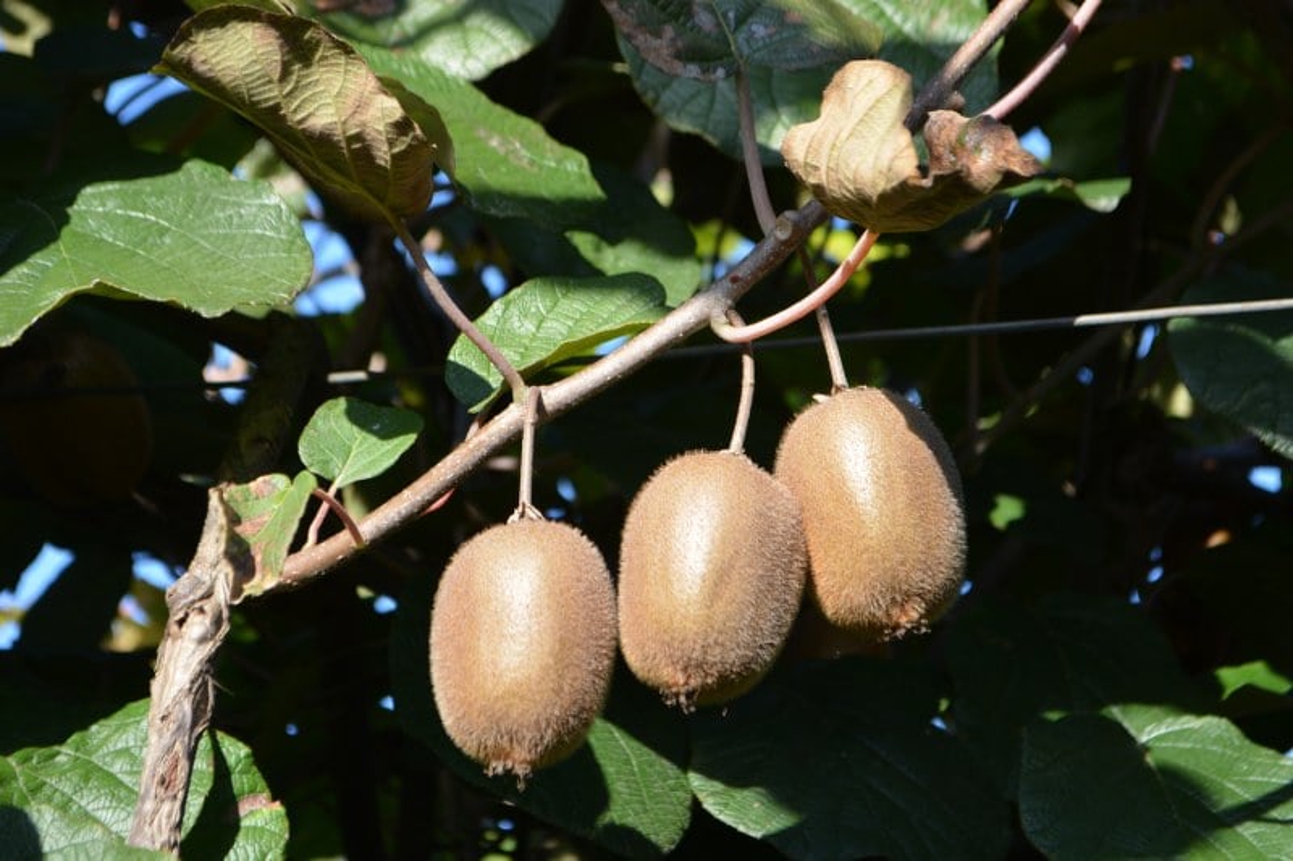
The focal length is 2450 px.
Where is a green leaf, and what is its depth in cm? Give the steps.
Location: (846, 766)
Opposite edges: (694, 734), (1004, 805)
Span in the image = √((1004 - 694)² + (805 - 734)²) = 318 px
Real span ≈ 10.9 cm
Depth = focal length · real span / span in the image = 2450 · 10.9 / 318 = 84.0 cm
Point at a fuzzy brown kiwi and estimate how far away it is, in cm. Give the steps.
Location: (524, 643)
Opposite edges: (508, 769), (537, 520)
Span in the image = √((537 - 508)² + (769 - 520)²) = 251 px
Real span ≈ 6.5 cm
Depth = focal length · real span / span in the image = 2450 · 6.5 / 251 = 63.4 cm
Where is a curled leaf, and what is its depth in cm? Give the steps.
Location: (888, 157)
Opposite edges: (787, 134), (1040, 170)
Span in the image = √((1040 - 787)² + (170 - 134)²) = 256 px
Real span ≈ 6.4 cm
Depth = focal length · real span / span in the image = 2450 · 6.4 / 256 = 61.2 cm
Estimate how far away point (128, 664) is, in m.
0.921
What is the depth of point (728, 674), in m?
0.650
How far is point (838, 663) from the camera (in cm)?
89.5
